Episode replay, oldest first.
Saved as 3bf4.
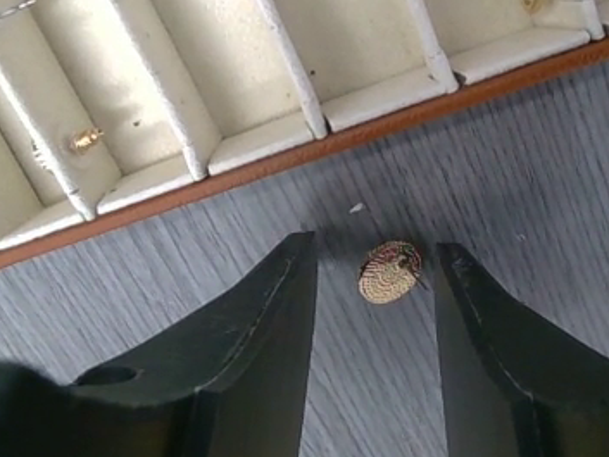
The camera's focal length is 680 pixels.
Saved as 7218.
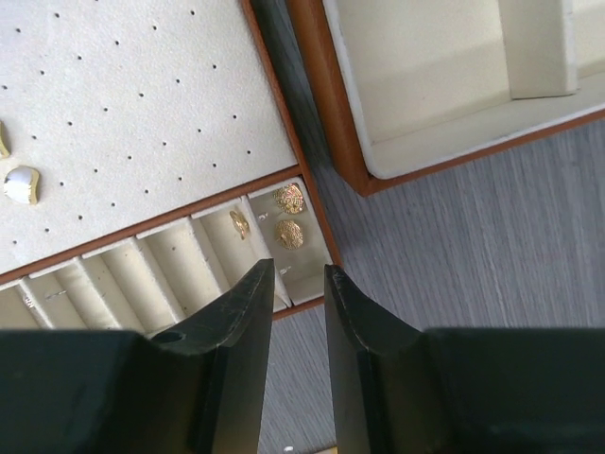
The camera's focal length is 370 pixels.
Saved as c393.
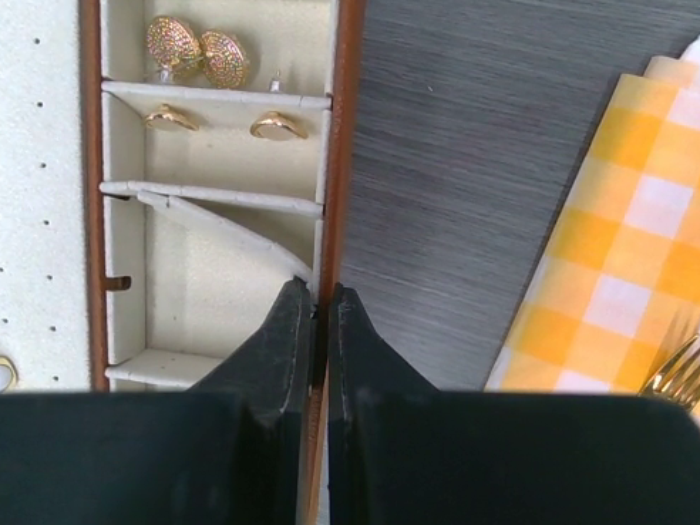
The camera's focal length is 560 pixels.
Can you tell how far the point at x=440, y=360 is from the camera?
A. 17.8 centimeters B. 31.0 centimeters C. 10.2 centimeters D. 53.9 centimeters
B
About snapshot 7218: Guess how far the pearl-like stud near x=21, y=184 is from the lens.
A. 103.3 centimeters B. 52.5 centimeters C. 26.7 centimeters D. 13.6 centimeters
D
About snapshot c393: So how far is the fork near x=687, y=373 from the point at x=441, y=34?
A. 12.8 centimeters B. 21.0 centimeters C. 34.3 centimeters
B
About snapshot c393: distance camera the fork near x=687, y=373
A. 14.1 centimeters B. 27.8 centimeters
B
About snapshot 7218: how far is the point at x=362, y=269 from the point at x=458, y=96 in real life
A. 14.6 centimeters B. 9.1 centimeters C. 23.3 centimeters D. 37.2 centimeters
B
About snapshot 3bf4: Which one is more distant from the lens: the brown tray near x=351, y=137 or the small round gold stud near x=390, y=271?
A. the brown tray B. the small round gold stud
B
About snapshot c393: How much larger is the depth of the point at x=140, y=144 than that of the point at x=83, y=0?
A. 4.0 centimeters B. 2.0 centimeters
B
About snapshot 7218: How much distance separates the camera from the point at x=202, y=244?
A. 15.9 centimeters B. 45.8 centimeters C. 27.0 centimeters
A
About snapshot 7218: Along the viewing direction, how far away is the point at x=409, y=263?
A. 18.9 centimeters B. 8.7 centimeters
A
